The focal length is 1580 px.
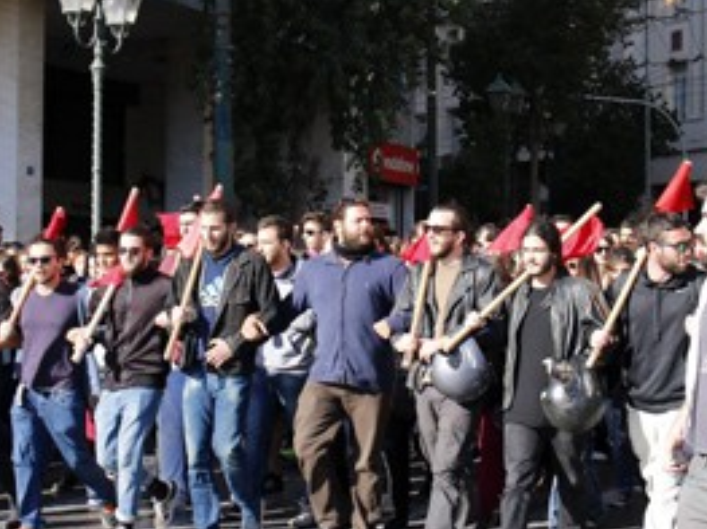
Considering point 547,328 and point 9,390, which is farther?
point 9,390

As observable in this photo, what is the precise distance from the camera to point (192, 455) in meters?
9.68

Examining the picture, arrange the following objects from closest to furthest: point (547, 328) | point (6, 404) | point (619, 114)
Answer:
point (547, 328) → point (6, 404) → point (619, 114)

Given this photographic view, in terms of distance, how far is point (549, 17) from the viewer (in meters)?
34.7

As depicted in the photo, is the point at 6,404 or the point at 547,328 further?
the point at 6,404

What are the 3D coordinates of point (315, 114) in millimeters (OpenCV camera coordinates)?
(-593, -2373, 25047)

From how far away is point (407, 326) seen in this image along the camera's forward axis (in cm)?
917

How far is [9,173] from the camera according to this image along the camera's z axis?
894 inches

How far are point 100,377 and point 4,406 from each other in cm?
65

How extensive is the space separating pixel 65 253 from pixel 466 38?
24.4 metres

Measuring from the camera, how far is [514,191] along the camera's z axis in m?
47.0

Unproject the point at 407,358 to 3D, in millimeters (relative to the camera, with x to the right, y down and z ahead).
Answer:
(300, 525, 8819)

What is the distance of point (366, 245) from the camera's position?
9.34 meters

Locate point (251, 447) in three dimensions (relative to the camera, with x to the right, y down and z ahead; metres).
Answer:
(-0.62, 1.12, 9.67)

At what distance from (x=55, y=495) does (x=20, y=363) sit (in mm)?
1897

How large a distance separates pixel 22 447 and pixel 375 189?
27.5m

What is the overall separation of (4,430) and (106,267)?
4.03 feet

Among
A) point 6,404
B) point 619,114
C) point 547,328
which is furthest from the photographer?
point 619,114

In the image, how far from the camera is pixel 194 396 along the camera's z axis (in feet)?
31.7

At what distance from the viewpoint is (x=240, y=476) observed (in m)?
9.53

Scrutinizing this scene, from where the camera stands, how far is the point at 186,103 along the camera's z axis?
2874 centimetres

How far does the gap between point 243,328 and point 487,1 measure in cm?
2792

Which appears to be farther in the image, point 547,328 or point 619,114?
point 619,114
